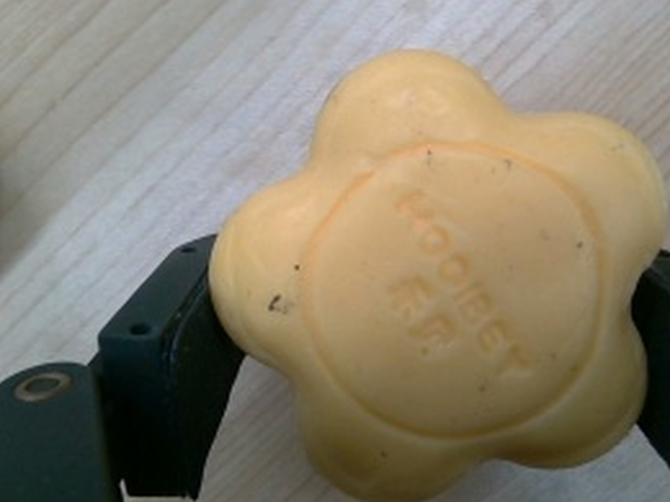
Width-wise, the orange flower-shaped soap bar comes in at 0.053 m.
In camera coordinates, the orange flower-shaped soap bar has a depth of 0.059 m.
